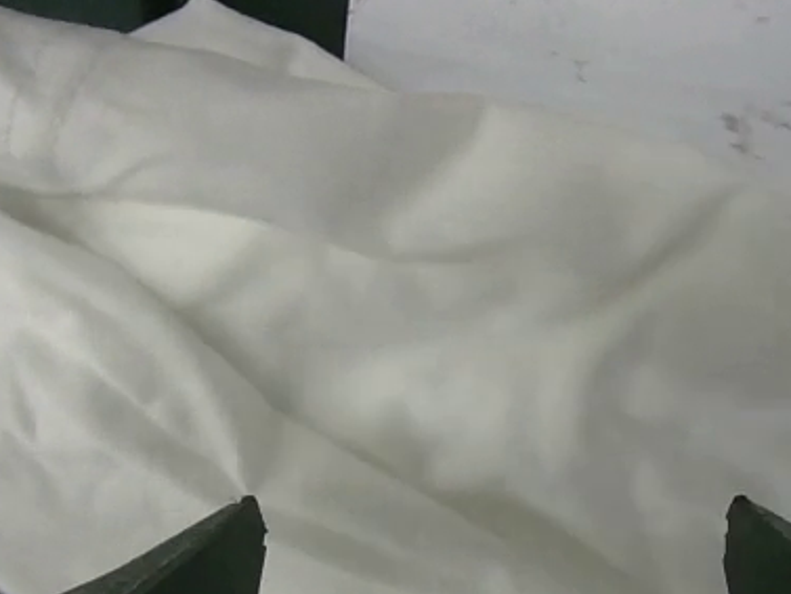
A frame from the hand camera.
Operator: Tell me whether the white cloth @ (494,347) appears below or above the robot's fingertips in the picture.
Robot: Above.
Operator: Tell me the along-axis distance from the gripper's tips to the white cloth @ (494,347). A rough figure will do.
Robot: About 0.05 m.
